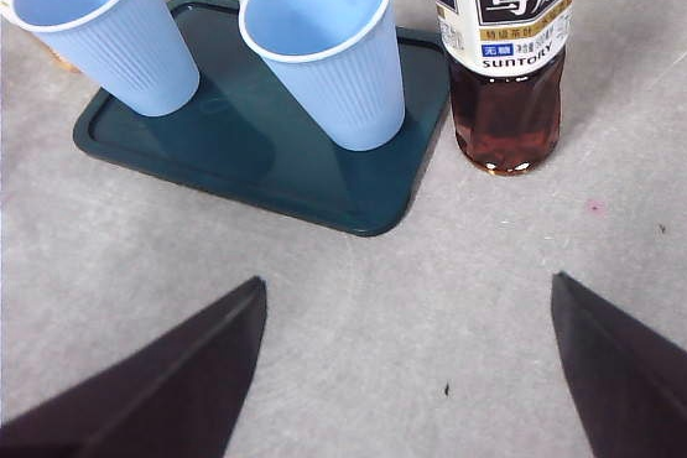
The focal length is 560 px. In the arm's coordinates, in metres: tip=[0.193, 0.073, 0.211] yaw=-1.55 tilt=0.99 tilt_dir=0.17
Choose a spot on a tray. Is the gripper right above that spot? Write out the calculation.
Tray: pixel (243, 142)
Where the gripper would land: (491, 433)
Error right in the picture ≈ -0.154 m
Error up in the picture ≈ 0.182 m
Picture right, in the arm's axes = (cos(yaw), sin(yaw)) = (cos(-1.55), sin(-1.55)) = (0.021, -1.000)
Picture up, in the arm's axes = (-sin(yaw), cos(yaw)) = (1.000, 0.021)
Move = error right × picture right + error up × picture up = -0.154 × (0.021, -1.000) + 0.182 × (1.000, 0.021) = (0.179, 0.158) m
New position = tip + move = (0.193, 0.073) + (0.179, 0.158) = (0.372, 0.231) m
Length of the move = √(0.179² + 0.158²) = 0.239 m
Lined up (within 0.02 m)? 0.239 ≥ 0.02, so no
